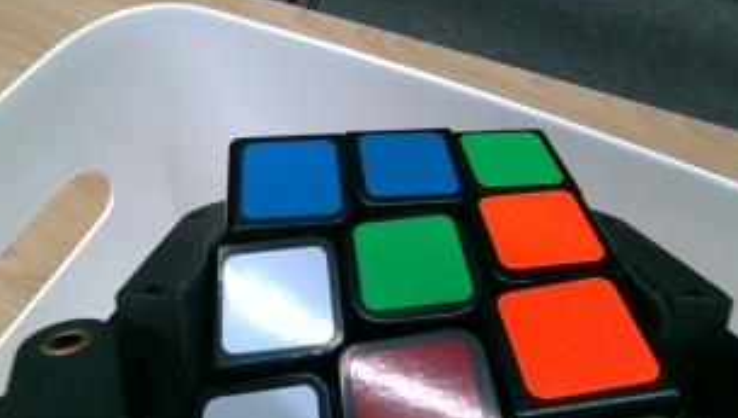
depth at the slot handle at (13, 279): 28.1 cm
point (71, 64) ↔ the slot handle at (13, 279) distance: 18.2 cm
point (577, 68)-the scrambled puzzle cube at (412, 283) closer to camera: the scrambled puzzle cube at (412, 283)
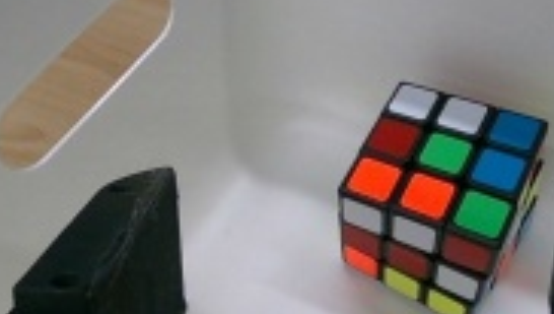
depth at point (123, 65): 37.5 cm
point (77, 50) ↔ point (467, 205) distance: 26.3 cm
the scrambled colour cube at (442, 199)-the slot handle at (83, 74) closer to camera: the scrambled colour cube
